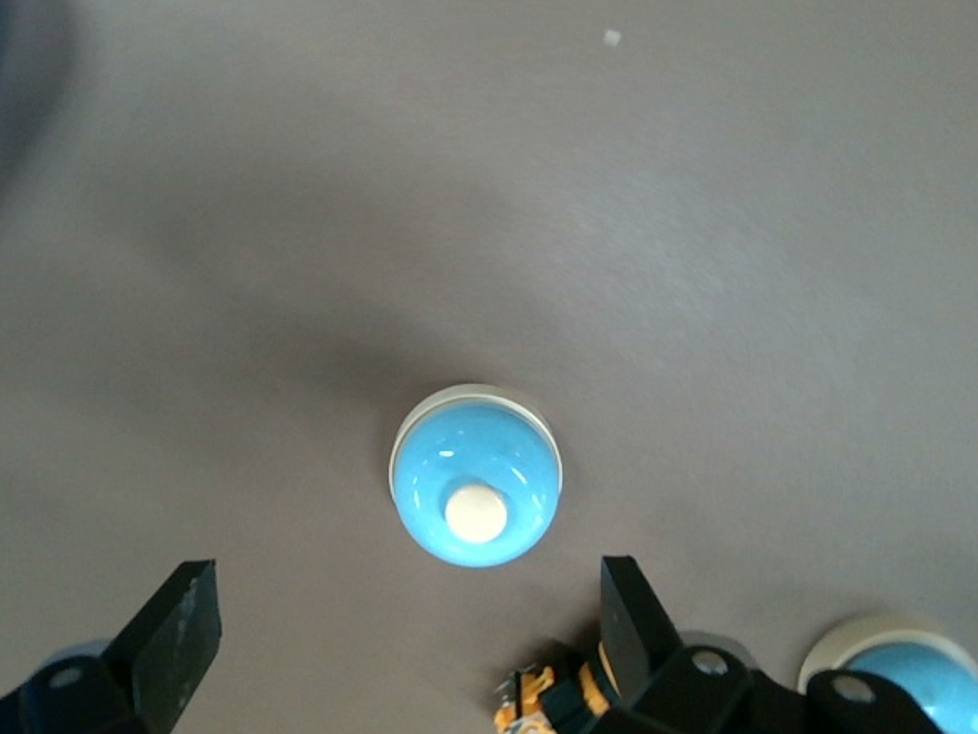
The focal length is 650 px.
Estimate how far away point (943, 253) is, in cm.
23.2
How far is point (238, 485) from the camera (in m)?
0.255
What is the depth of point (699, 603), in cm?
25.9
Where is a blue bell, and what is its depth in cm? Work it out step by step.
Location: (477, 475)
Edges: (427, 552), (520, 405)
Apparent size = √((520 - 427)² + (552 - 405)²) = 174 px
Real size ≈ 6.0 cm
Distance from the camera = focal length · real size / apparent size = 650 · 6.0 / 174 = 22.4 cm
